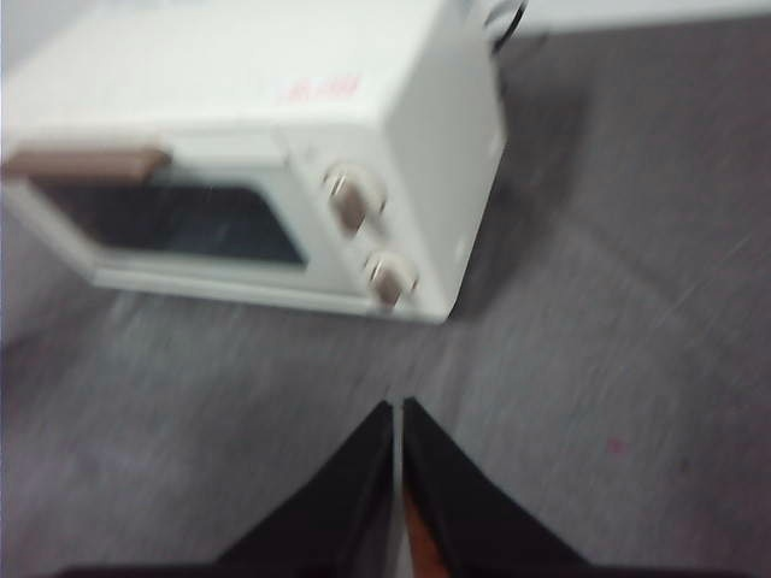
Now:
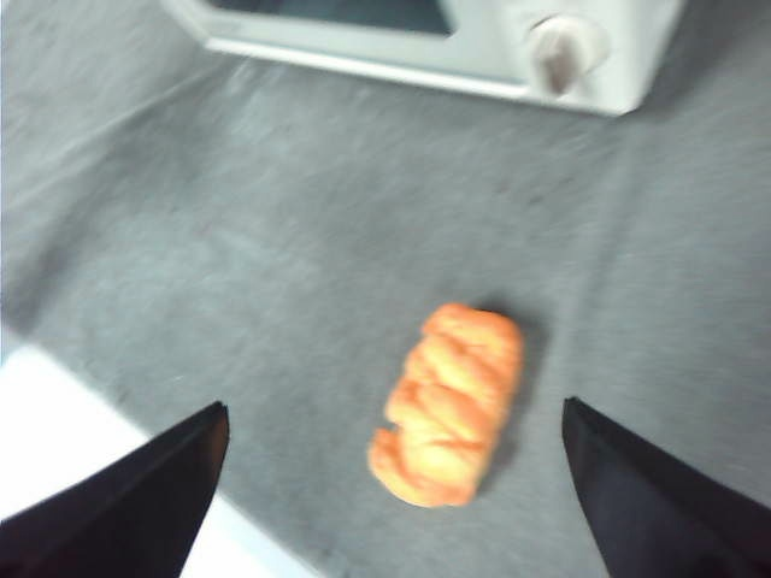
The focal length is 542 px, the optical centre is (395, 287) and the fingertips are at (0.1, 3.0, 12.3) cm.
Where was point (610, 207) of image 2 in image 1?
[445, 390]
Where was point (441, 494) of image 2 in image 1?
out of view
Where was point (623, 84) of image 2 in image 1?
[437, 299]
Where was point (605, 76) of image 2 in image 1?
[422, 294]
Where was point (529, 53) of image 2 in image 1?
[365, 280]
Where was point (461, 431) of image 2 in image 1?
out of view
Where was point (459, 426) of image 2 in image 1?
out of view
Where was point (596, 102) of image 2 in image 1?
[421, 314]
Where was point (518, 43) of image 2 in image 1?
[357, 272]
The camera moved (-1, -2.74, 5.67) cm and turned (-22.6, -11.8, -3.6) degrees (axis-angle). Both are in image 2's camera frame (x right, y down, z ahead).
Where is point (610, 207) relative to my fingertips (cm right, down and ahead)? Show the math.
Match in image 1: (445, 390)
Lens distortion: small
Corrected for the turn = (445, 390) rotated by (22.6, 11.8, 3.6) degrees = (563, 179)
Disparity in x = 563 - 610 = -47 px
Pixels from centre = 563 - 395 = 168 px
Depth = (focal length * move right - pixels from centre * move ahead) / disparity = (542 * (-1) - 168 * 5.67) / (-47) = (-542 - 952.56) / (-47) = -1494.56 / (-47) = 31.8 cm
Right of the camera = (x - centre x) * depth / focal length = (610 - 395) * 31.8 / 542 = 12.6 cm
Down from the camera = (y - centre y) * depth / focal length = (207 - 287) * 31.8 / 542 = -4.7 cm
Offset = (right, down, depth) - fingertips = (12.6, -4.7, 31.8) - (0.1, 3.0, 12.3) = (12.5, -7.7, 19.5) cm
Between the fingers? no
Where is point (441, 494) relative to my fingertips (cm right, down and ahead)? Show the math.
Match in image 1: out of view, so can't triangulate
Estimated depth ~ 27.2 cm
Right of the camera = (x - centre x) * depth / focal length = (441 - 395) * 27.2 / 542 = 2.3 cm
Down from the camera = (y - centre y) * depth / focal length = (494 - 287) * 27.2 / 542 = 10.4 cm
Offset = (right, down, depth) - fingertips = (2.3, 10.4, 27.2) - (0.1, 3.0, 12.3) = (2.2, 7.4, 14.9) cm
Between the fingers? no
